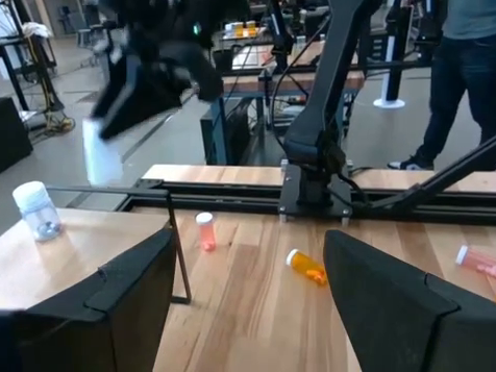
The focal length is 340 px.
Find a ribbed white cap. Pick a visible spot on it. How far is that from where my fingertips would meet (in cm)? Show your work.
Where the fingertips would meet: pixel (257, 246), depth ≈ 11.0 cm
Ribbed white cap: pixel (30, 194), depth ≈ 36.6 cm
Ahead = object depth - fingertip depth = 36.6 - 11.0 = 25.6 cm
Right of the fingertips ≈ -22.4 cm
Down from the fingertips ≈ -1.1 cm
Straight-line distance = √(ahead² + right² + down²) = √(25.6² + (-22.4)² + (-1.1)²) = 34.0 cm
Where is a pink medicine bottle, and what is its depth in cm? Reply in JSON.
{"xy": [470, 258], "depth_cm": 46.9}
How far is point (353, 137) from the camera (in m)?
2.82
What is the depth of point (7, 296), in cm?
31.6
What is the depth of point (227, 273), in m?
0.52
